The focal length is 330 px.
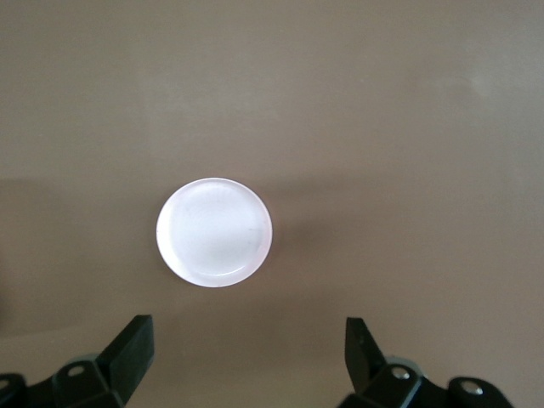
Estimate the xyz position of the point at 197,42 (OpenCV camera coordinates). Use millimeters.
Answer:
(-116, -248, 496)

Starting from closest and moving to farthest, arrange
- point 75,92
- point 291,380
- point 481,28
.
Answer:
point 75,92, point 481,28, point 291,380

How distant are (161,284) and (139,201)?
0.479 ft

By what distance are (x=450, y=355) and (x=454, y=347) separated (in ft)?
0.063

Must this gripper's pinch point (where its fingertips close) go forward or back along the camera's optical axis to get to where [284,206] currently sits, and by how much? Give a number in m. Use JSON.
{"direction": "forward", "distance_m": 0.395}

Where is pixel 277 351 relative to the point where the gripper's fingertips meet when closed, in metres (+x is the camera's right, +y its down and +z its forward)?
(0.017, 0.211, 0.445)

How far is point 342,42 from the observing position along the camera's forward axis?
1.704 feet

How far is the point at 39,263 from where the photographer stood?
0.530 m

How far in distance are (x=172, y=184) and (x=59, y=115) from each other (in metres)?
0.195

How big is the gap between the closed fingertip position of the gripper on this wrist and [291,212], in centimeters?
40.4

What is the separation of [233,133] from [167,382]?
46.3cm

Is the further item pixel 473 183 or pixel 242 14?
pixel 473 183

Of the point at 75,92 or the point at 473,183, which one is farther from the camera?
the point at 473,183

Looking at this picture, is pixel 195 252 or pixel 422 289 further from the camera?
pixel 422 289

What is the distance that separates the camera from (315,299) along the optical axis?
1.963 ft

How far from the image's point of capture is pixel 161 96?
0.504 meters

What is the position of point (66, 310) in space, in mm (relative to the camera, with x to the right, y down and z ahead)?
(-350, 177, 550)

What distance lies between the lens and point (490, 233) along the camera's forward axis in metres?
0.614

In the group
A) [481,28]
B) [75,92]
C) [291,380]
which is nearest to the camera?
[75,92]

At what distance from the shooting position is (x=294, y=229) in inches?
22.40

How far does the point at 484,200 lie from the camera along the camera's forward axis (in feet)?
1.969

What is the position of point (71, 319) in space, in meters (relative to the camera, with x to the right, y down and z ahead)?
(-0.344, 0.193, 0.554)

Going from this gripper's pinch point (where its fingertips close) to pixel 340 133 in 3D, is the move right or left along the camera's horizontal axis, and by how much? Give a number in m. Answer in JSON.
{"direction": "right", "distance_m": 0.121}

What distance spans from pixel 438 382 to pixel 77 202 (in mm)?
753

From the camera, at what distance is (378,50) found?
528 millimetres

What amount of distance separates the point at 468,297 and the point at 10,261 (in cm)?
81.4

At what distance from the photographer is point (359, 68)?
53.0 centimetres
